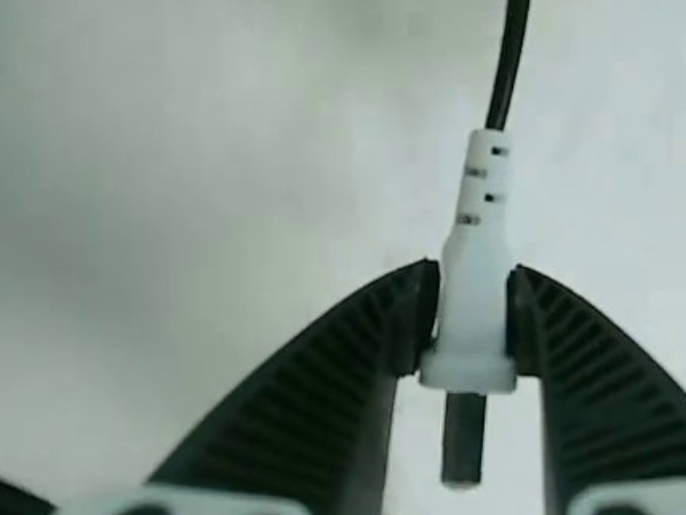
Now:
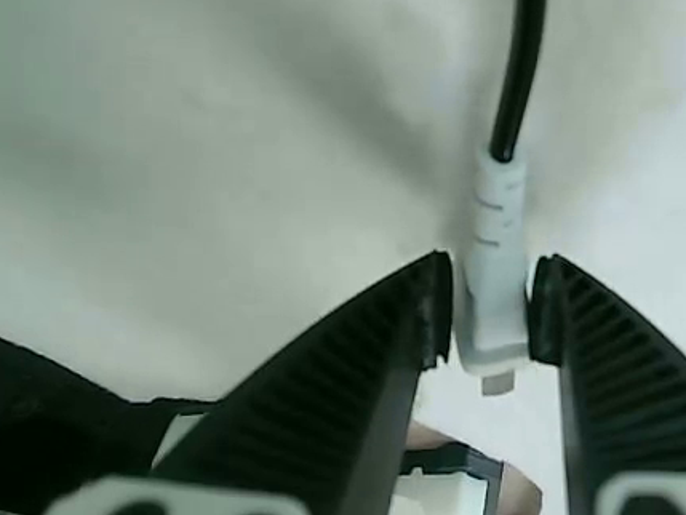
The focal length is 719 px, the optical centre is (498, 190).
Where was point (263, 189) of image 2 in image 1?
[283, 255]
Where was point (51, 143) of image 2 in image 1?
[117, 229]
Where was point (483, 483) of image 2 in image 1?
out of view
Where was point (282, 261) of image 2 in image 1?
[286, 329]
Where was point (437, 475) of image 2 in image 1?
out of view
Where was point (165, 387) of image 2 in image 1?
out of view
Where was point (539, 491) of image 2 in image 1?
out of view
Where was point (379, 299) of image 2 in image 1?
on the gripper
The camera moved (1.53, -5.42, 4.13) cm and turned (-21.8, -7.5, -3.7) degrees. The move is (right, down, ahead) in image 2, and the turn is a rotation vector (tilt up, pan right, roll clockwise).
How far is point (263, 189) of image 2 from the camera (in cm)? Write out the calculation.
Same point in image 1: (283, 255)
Lens distortion: small
Corrected for the turn = (283, 255) rotated by (21.8, 7.5, 3.7) degrees = (382, -34)
Shift in y = -34 − 189 = -223 px
Pixels from centre = -34 − 190 = -224 px
Depth = (focal length × move down − pixels from centre × move ahead) ÷ shift = (719 × (-5.42) − (-224) × 4.13) ÷ (-223) = (-3896.98 − (-925.12)) ÷ (-223) = -2971.86 ÷ (-223) = 13.3 cm
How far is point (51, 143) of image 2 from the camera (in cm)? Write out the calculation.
Same point in image 1: (117, 229)
Lens distortion: small
Corrected for the turn = (117, 229) rotated by (21.8, 7.5, 3.7) degrees = (220, -70)
Shift in y = -70 − 143 = -213 px
Pixels from centre = -70 − 190 = -260 px
Depth = (focal length × move down − pixels from centre × move ahead) ÷ shift = (719 × (-5.42) − (-260) × 4.13) ÷ (-213) = (-3896.98 − (-1073.8)) ÷ (-213) = -2823.18 ÷ (-213) = 13.3 cm
